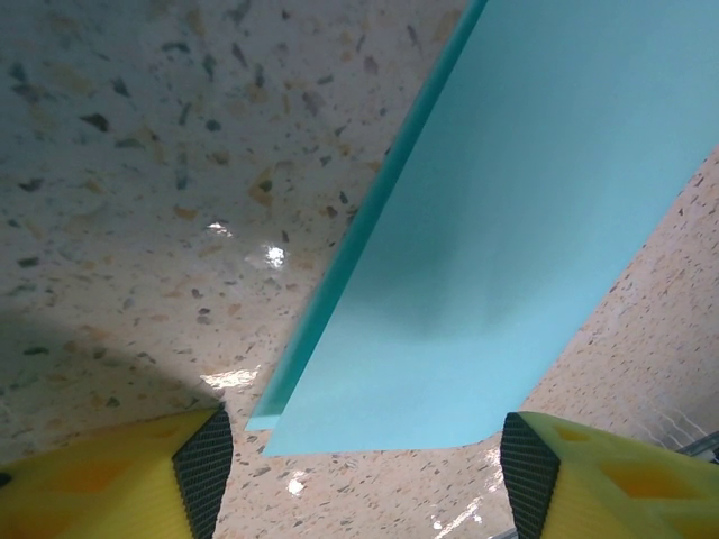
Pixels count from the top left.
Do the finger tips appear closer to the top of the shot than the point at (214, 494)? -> yes
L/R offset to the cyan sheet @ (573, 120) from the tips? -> 4.2 cm to the right
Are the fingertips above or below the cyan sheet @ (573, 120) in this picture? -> below
